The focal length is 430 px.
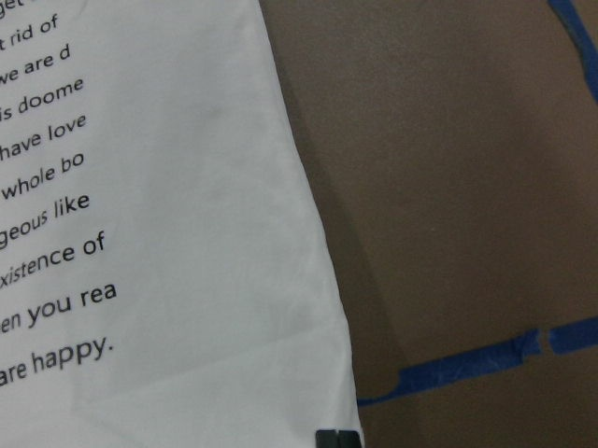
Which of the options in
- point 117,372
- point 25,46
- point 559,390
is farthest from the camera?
point 25,46

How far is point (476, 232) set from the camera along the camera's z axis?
0.585ft

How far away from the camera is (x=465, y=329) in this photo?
171 millimetres

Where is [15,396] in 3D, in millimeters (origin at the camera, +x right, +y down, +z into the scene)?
(-126, 77, 189)

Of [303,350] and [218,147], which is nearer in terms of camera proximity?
[303,350]

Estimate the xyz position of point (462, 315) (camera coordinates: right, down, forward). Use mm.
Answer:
(64, 37, 172)

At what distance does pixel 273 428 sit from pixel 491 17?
0.665ft

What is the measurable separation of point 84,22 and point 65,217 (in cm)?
11.0

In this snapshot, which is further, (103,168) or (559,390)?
(103,168)

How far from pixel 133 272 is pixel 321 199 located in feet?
0.297

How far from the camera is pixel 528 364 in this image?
165mm

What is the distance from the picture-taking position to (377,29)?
206 mm

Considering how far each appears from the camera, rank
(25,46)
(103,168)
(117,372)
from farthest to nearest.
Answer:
(25,46) → (103,168) → (117,372)

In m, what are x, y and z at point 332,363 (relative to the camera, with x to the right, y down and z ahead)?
(0.012, 0.055, 0.167)

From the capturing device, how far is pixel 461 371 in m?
0.168

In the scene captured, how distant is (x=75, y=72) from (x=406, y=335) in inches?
8.27

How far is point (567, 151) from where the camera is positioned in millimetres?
180

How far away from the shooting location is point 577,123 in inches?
7.16

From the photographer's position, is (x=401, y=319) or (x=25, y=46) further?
(x=25, y=46)

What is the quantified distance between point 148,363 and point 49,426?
0.163 ft

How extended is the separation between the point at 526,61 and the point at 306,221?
0.397 feet

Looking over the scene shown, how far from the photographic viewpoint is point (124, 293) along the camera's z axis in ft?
0.629

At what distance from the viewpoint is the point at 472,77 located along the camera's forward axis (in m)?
0.194
